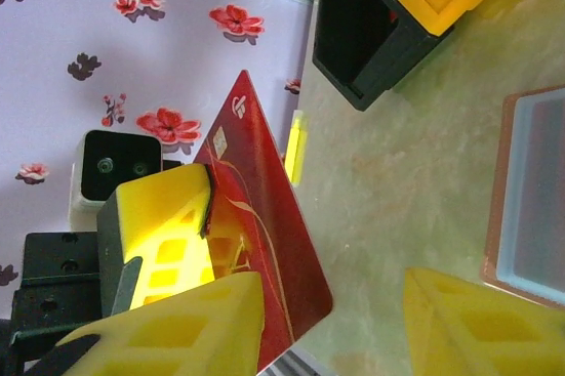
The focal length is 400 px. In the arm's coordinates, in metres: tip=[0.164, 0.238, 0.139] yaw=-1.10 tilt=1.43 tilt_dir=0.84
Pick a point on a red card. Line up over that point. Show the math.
Red card: at (255, 224)
Going straight down, the gripper lands at: (333, 290)
Offset right in the picture ≈ -0.018 m
Offset up in the picture ≈ 0.024 m
Picture right, in the arm's axes = (cos(yaw), sin(yaw)) = (cos(-1.10), sin(-1.10)) = (0.454, -0.891)
Picture up, in the arm's axes = (-sin(yaw), cos(yaw)) = (0.891, 0.454)
Move = offset right × picture right + offset up × picture up = -0.018 × (0.454, -0.891) + 0.024 × (0.891, 0.454) = (0.013, 0.027) m
Goal = tip + move = (0.164, 0.238) + (0.013, 0.027) = (0.177, 0.265) m
Distance to move = √(0.013² + 0.027²) = 0.030 m
Lined up to begin with (within 0.02 m)? 0.030 ≥ 0.02, so no
